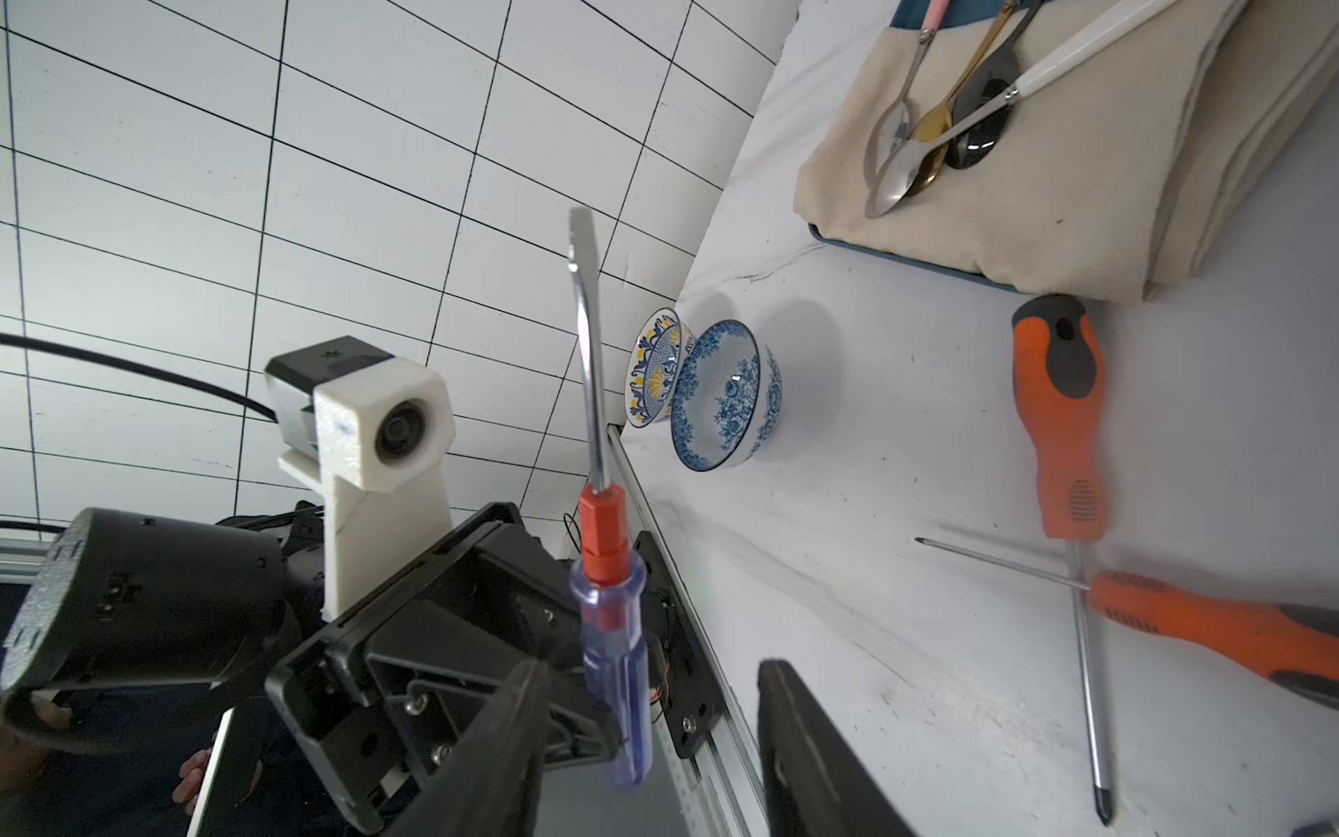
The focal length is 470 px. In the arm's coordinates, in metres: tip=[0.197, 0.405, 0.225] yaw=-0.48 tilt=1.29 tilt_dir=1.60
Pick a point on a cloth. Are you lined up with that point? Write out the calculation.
Cloth: at (1113, 178)
Spot straight below the gripper: (1105, 703)
Offset right in the image ≈ 0.086 m
Offset up in the image ≈ 0.175 m
Image right, in the arm's axes = (cos(yaw), sin(yaw)) = (cos(-0.48), sin(-0.48)) = (0.887, -0.462)
Image up, in the arm's axes = (-sin(yaw), cos(yaw)) = (0.462, 0.887)
Move = offset right × image right + offset up × image up = 0.086 × (0.887, -0.462) + 0.175 × (0.462, 0.887) = (0.157, 0.115) m
New position = tip + move = (0.197, 0.405) + (0.157, 0.115) = (0.354, 0.520) m
Distance to move = √(0.157² + 0.115²) = 0.195 m
Lined up (within 0.02 m)? 0.195 ≥ 0.02, so no
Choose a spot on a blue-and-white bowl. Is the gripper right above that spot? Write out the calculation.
Blue-and-white bowl: at (727, 390)
Spot straight below the gripper: (1105, 703)
Offset right in the image ≈ -0.181 m
Offset up in the image ≈ 0.234 m
Image right, in the arm's axes = (cos(yaw), sin(yaw)) = (cos(-0.48), sin(-0.48)) = (0.887, -0.462)
Image up, in the arm's axes = (-sin(yaw), cos(yaw)) = (0.462, 0.887)
Move = offset right × image right + offset up × image up = -0.181 × (0.887, -0.462) + 0.234 × (0.462, 0.887) = (-0.052, 0.291) m
New position = tip + move = (0.197, 0.405) + (-0.052, 0.291) = (0.145, 0.696) m
Distance to move = √((-0.052)² + 0.291²) = 0.296 m
Lined up (within 0.02 m)? 0.296 ≥ 0.02, so no
